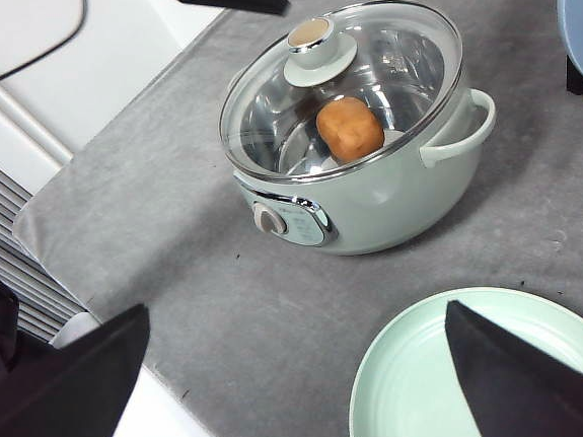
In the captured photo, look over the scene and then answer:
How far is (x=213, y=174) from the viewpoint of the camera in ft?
2.14

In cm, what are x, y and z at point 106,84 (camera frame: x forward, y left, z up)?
(144.9, 58.0, 42.2)

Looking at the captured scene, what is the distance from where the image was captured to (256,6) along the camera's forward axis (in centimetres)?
33.9

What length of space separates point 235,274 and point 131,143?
0.40m

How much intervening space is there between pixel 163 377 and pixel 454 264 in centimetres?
31.5

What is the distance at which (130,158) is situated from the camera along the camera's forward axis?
2.529 ft

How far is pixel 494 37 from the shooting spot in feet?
1.91

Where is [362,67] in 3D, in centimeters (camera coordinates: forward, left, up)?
(50.6, -7.9, 16.8)

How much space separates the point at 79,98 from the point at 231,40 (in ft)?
2.45

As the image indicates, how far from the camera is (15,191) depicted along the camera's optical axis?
4.556 feet

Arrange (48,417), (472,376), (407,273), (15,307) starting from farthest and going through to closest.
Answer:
1. (15,307)
2. (407,273)
3. (472,376)
4. (48,417)

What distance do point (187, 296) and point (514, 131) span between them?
0.41 metres

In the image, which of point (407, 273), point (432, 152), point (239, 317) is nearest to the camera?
point (432, 152)

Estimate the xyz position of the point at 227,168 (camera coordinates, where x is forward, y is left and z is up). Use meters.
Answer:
(0.647, 0.090, 0.070)

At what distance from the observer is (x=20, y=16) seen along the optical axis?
1.22 metres

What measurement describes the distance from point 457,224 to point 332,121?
0.16 metres

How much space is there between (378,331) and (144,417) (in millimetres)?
251

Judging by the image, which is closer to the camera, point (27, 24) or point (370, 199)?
point (370, 199)

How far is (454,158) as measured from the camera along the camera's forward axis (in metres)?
0.38

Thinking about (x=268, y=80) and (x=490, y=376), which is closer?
(x=490, y=376)

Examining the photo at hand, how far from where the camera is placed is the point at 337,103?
0.47 meters

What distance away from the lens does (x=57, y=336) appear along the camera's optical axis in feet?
1.94

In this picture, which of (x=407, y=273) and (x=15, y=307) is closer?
(x=407, y=273)
